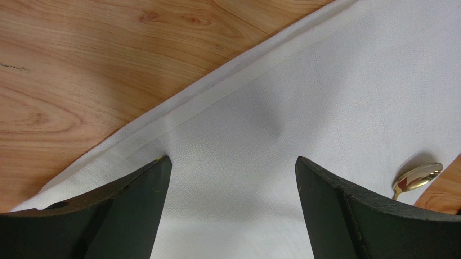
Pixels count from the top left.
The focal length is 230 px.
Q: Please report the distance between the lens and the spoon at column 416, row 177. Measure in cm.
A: 22.2
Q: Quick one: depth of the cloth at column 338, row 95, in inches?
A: 6.4
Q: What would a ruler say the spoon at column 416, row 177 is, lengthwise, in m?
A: 0.050
